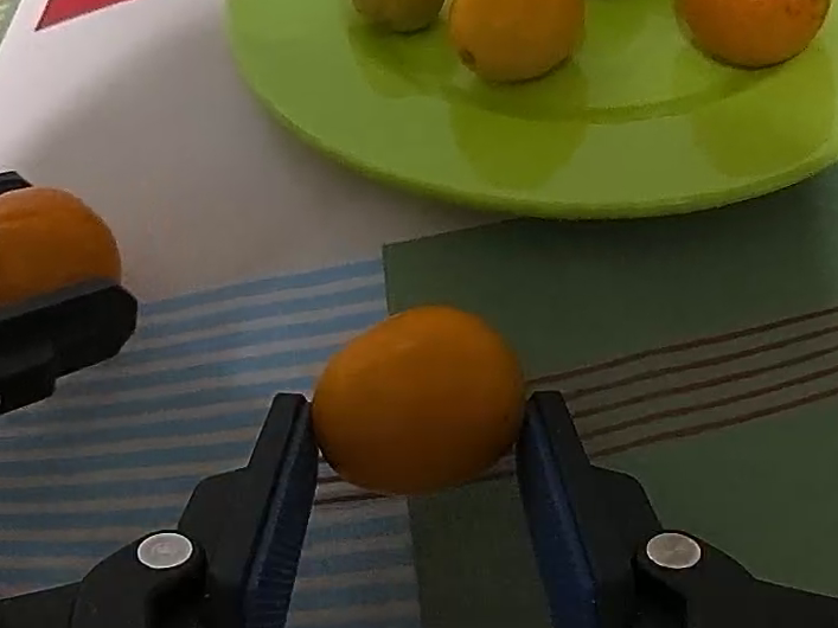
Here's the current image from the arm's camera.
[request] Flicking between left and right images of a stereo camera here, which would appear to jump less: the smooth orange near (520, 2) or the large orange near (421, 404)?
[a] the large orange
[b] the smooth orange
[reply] [b] the smooth orange
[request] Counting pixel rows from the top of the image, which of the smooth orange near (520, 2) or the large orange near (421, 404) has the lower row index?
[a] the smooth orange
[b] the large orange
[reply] [a] the smooth orange
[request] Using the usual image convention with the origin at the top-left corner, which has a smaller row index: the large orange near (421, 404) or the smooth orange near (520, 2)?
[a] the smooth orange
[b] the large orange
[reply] [a] the smooth orange
